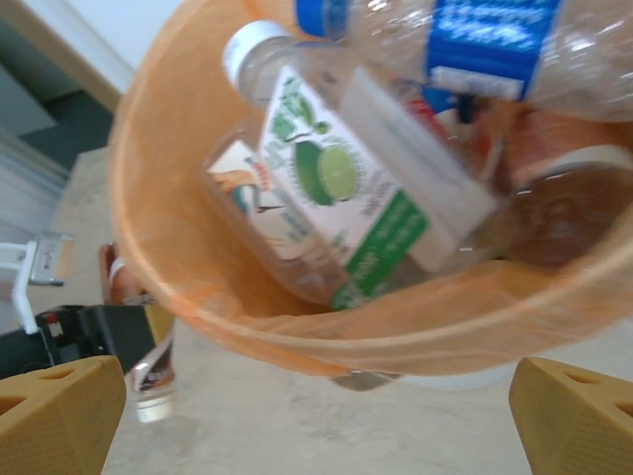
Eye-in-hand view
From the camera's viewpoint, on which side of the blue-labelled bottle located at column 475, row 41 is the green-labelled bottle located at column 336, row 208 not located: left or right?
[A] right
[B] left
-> A
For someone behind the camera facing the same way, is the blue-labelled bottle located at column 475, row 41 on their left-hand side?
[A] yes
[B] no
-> B
